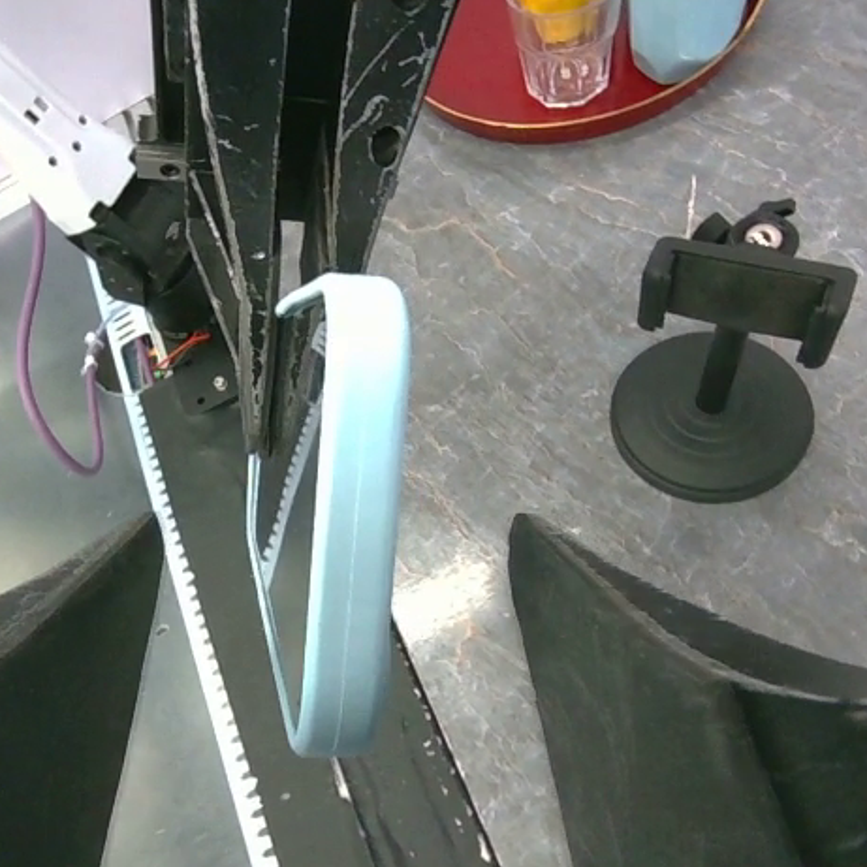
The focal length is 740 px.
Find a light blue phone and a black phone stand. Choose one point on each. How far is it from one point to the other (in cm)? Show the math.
Light blue phone: pixel (324, 563), depth ≈ 10.0 cm
Black phone stand: pixel (713, 416), depth ≈ 43.1 cm
Gap in the image plane ≈ 22.2 cm
Depth gap = 43.1 - 10.0 = 33.1 cm
Distance = sqrt(gap in the image plane^2 + depth gap^2) = sqrt(22.2^2 + 33.1^2) = 39.9 cm
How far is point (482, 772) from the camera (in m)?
0.403
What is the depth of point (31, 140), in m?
0.438
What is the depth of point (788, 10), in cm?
57.3
